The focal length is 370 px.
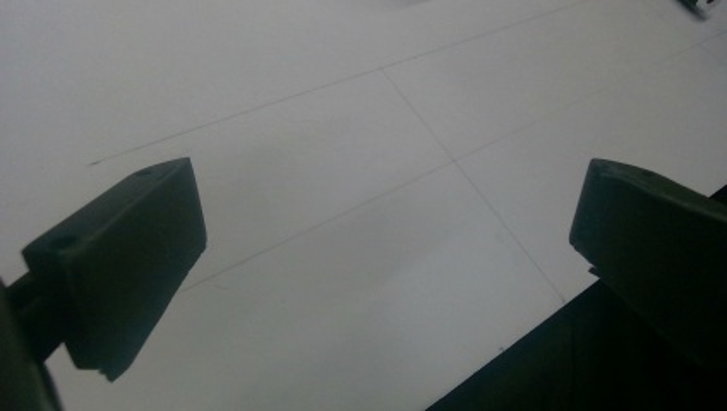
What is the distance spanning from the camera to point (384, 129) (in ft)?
0.822

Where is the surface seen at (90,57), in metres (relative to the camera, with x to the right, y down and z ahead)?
(-0.181, -0.098, 0.243)

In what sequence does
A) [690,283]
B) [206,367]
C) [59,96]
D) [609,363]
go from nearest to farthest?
[690,283]
[206,367]
[609,363]
[59,96]

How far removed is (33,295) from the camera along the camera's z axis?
0.175ft

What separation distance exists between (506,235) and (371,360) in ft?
0.363

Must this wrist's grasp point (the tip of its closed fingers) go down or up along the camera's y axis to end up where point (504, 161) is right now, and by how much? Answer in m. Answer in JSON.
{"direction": "up", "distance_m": 0.025}

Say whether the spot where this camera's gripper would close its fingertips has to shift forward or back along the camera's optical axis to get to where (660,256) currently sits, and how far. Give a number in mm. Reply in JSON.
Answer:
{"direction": "back", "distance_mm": 39}

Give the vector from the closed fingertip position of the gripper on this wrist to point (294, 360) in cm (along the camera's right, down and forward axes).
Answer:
(-3.8, 7.8, 6.9)

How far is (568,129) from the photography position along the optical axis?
0.275m

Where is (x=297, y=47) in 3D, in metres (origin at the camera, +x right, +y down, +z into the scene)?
(-0.049, -0.118, 0.276)

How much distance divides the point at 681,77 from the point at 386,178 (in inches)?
11.59

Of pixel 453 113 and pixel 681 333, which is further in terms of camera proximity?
pixel 453 113

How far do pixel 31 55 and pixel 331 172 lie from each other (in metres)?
0.208

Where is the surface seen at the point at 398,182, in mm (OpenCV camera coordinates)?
(22, -15, 232)

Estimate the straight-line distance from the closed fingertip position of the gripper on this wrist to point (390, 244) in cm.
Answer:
10.8

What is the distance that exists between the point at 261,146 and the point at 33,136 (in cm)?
12.7

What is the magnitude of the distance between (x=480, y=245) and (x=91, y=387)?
8.04 inches

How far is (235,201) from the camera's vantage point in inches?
8.29

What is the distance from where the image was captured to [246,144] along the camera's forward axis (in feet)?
0.751

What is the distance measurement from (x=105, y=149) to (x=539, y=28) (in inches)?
13.71

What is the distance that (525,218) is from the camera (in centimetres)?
23.4

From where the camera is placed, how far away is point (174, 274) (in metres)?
0.074

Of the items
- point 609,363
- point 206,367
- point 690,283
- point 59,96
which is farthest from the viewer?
point 59,96

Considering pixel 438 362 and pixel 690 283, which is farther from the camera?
pixel 438 362

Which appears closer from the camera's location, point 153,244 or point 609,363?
point 153,244

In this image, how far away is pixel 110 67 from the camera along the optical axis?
242 millimetres

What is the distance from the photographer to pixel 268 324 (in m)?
0.182
